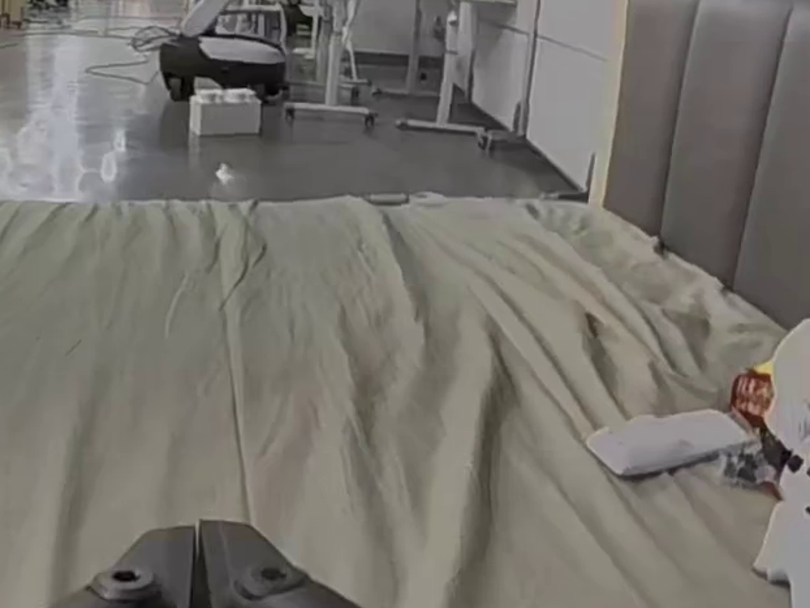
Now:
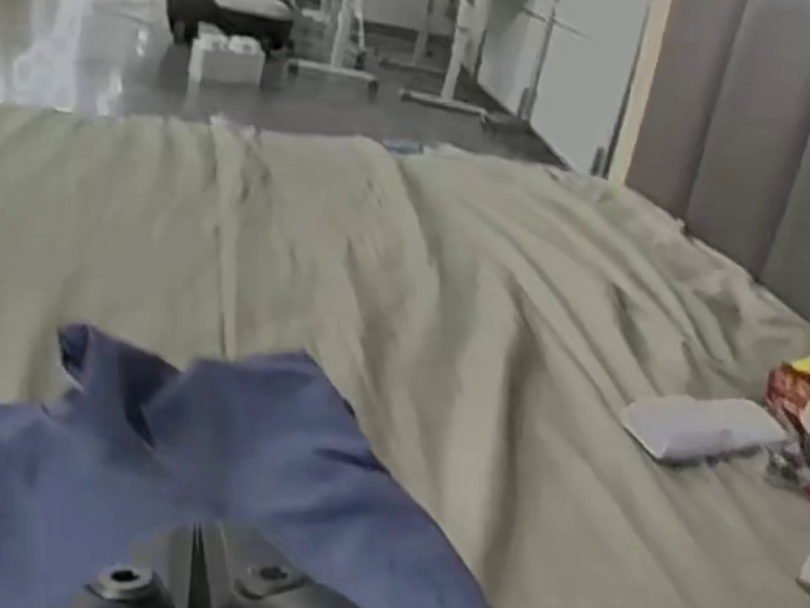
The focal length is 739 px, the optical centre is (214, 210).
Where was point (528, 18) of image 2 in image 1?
[512, 35]
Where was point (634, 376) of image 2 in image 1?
[602, 402]
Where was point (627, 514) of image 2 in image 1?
[590, 528]
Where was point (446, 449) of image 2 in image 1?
[429, 490]
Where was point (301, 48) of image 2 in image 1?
[296, 90]
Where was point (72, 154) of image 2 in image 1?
[87, 248]
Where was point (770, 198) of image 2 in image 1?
[732, 209]
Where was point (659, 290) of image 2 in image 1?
[628, 315]
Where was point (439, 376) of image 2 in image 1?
[422, 424]
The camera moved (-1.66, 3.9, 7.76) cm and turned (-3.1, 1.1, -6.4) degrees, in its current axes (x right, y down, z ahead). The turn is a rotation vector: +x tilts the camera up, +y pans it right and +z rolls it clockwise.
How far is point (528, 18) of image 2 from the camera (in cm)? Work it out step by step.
In image 1: (512, 35)
Lens distortion: too large to triangulate
Estimated depth ≈ 337.8 cm
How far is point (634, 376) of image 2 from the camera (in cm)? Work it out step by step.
In image 1: (602, 402)
Lens distortion: too large to triangulate
Estimated depth ≈ 46.4 cm
